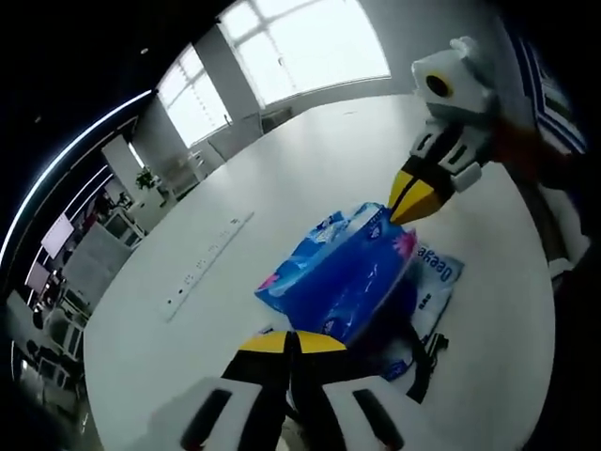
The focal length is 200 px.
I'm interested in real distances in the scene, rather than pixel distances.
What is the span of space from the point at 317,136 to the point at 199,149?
147.11 inches

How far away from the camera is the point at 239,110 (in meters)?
2.415

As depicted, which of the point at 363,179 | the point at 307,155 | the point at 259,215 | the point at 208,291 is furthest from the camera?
the point at 307,155

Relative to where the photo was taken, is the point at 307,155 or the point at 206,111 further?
the point at 206,111

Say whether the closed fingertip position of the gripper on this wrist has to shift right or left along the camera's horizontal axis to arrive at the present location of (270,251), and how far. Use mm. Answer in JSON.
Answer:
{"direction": "left", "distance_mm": 42}

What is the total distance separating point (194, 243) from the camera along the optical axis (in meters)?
0.456

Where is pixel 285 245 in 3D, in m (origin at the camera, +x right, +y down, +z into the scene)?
(-0.021, 0.011, 0.323)

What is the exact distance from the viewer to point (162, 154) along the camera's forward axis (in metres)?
3.896

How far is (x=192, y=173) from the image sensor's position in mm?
2162

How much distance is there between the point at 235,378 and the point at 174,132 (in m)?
4.730

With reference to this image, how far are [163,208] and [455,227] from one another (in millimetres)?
2885

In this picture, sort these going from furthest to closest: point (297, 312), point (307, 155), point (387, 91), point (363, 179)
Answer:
point (387, 91)
point (307, 155)
point (363, 179)
point (297, 312)

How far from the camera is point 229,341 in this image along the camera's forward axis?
227mm

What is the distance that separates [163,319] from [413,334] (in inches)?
15.92

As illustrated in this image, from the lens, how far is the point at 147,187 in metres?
2.602

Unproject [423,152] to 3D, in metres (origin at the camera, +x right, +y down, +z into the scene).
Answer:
(0.122, -0.084, 0.152)

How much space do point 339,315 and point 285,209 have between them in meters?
0.296

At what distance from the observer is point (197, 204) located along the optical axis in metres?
0.673

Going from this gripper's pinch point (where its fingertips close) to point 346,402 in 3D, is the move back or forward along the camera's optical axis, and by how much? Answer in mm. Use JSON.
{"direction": "back", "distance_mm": 79}

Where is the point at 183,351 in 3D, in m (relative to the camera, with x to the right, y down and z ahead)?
(-0.177, 0.175, 0.234)

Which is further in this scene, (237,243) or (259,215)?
(259,215)

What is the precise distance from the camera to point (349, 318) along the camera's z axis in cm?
12.8

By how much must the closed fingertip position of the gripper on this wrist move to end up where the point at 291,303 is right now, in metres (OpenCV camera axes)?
(-0.002, -0.005, 0.009)

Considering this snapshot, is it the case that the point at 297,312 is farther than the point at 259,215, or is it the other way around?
the point at 259,215

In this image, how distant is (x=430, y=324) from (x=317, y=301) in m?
0.120

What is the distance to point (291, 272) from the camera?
0.500 ft

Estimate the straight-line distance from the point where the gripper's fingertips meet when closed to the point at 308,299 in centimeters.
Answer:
1.7
